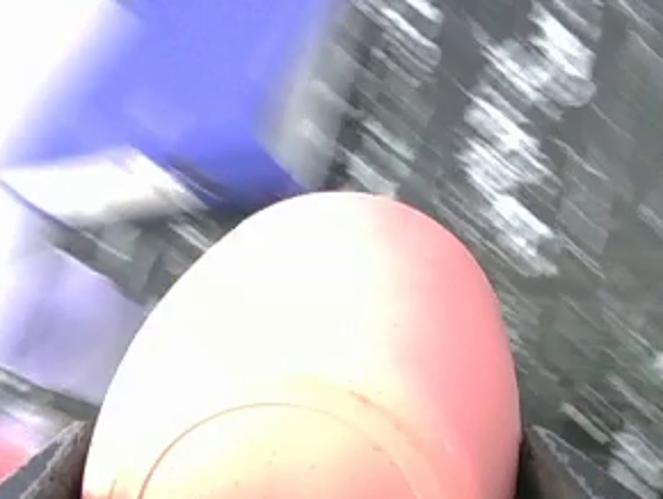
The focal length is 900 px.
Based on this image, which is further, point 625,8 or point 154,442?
point 625,8

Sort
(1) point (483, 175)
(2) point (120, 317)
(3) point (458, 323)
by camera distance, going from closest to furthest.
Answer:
(3) point (458, 323) → (2) point (120, 317) → (1) point (483, 175)

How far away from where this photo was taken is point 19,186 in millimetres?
850

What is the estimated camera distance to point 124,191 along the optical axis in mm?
779

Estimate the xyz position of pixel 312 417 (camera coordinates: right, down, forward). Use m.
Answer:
(-0.002, 0.021, 0.109)

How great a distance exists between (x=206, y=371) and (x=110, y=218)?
0.75m

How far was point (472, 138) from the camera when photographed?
0.65 meters

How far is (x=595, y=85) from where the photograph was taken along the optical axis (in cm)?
61.0

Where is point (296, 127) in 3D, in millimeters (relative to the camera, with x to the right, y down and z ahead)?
(-27, -92, 699)

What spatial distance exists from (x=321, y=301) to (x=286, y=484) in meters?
0.03

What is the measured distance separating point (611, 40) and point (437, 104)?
0.13m

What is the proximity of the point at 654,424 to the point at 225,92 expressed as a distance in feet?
1.44

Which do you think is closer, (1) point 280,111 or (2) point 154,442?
(2) point 154,442

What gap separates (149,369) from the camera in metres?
0.12

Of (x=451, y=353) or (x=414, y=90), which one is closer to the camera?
(x=451, y=353)

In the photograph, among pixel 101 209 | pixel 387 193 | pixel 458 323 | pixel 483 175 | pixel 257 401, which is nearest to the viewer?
pixel 257 401

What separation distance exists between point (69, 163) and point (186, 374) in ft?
2.44

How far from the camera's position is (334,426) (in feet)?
0.36

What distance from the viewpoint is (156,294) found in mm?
776

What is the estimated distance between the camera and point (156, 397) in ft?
0.37

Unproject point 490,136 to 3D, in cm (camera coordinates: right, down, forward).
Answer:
(11.2, -7.9, 64.2)

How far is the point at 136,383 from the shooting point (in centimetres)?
11.8

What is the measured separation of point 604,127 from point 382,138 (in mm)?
180
